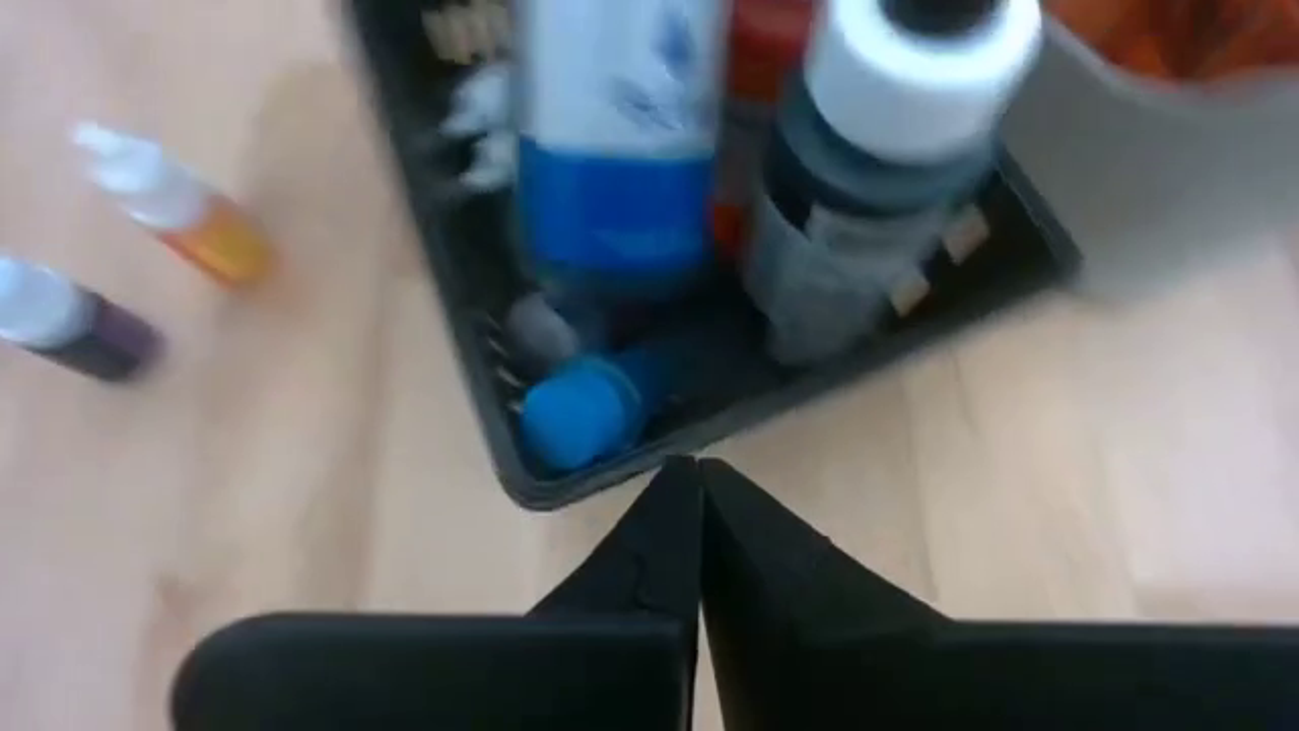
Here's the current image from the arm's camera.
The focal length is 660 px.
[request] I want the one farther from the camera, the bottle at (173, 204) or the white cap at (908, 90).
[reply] The bottle
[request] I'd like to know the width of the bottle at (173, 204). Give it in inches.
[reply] 0.6 in
